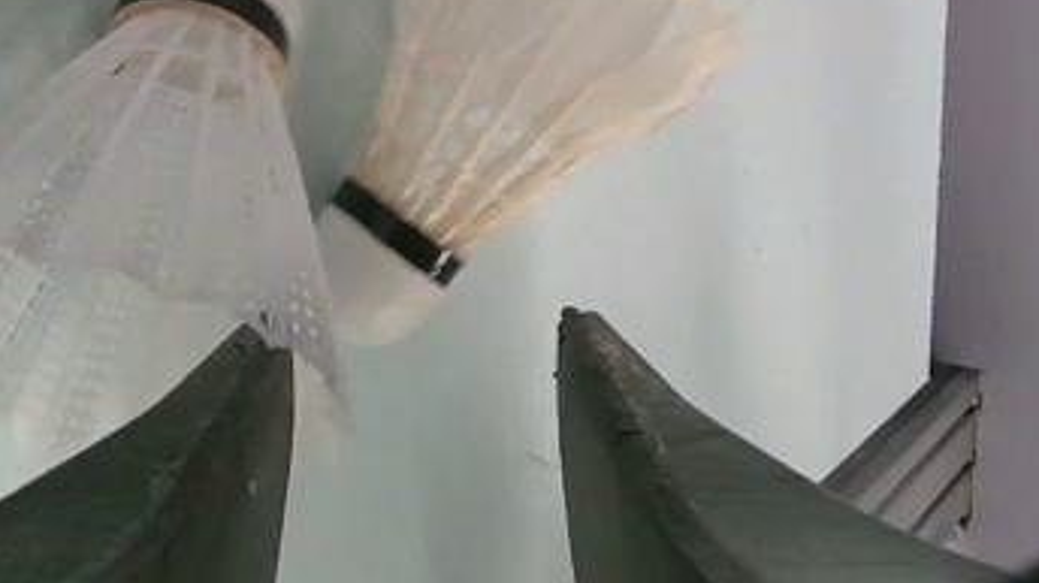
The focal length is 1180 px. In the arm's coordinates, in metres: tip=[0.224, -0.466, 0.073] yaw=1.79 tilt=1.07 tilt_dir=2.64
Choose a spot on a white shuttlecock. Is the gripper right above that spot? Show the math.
White shuttlecock: at (554, 34)
Spot straight below the gripper: (137, 284)
Error right in the picture: about 0.054 m
Error up in the picture: about 0.038 m
Picture right, in the arm's axes = (cos(yaw), sin(yaw)) = (cos(1.79), sin(1.79)) = (-0.217, 0.976)
Picture up, in the arm's axes = (-sin(yaw), cos(yaw)) = (-0.976, -0.217)
Move = error right * picture right + error up * picture up = 0.054 * (-0.217, 0.976) + 0.038 * (-0.976, -0.217) = (-0.049, 0.044) m
New position = tip + move = (0.224, -0.466) + (-0.049, 0.044) = (0.175, -0.422) m
Distance to move = sqrt((-0.049)^2 + 0.044^2) = 0.066 m
Lined up (within 0.02 m)? 0.066 >= 0.02, so no
